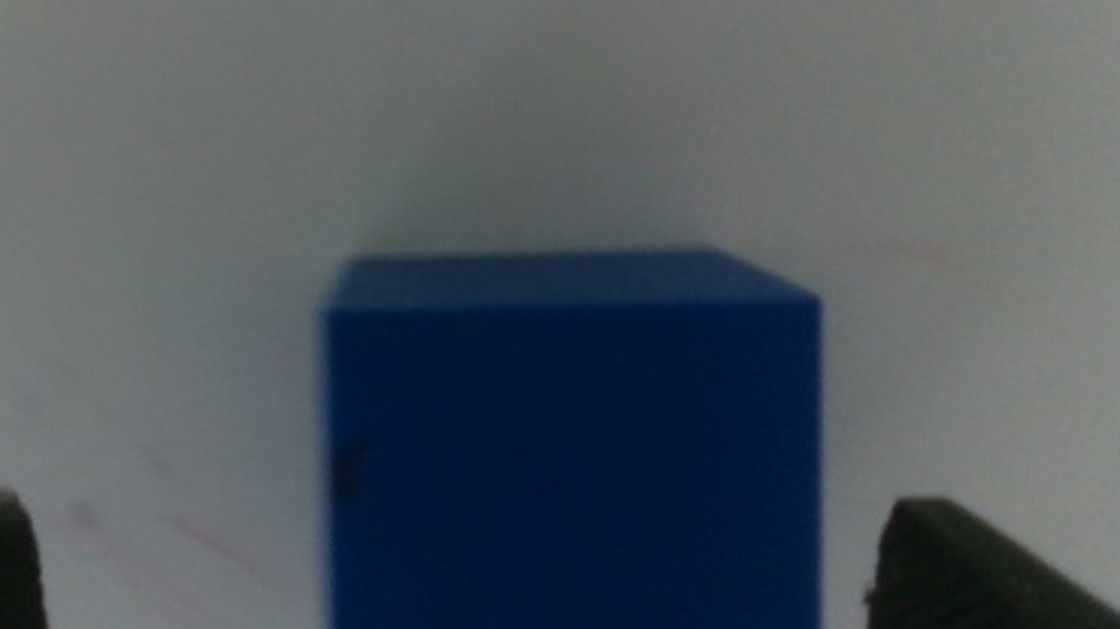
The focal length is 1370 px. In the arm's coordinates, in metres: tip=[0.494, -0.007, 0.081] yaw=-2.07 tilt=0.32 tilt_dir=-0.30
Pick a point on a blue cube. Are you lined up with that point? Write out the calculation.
Blue cube: pixel (570, 500)
Going straight down, the gripper lands at: (463, 531)
Offset right in the image ≈ 0.010 m
Offset up in the image ≈ 0.003 m
Image right, in the arm's axes = (cos(yaw), sin(yaw)) = (cos(-2.07), sin(-2.07)) = (-0.479, -0.878)
Image up, in the arm's axes = (-sin(yaw), cos(yaw)) = (0.878, -0.479)
Move = offset right × image right + offset up × image up = 0.010 × (-0.479, -0.878) + 0.003 × (0.878, -0.479) = (-0.002, -0.010) m
New position = tip + move = (0.494, -0.007) + (-0.002, -0.010) = (0.492, -0.017) m
Length of the move = √((-0.002)² + (-0.010)²) = 0.010 m
Lined up (within 0.02 m)? 0.010 < 0.02, so yes
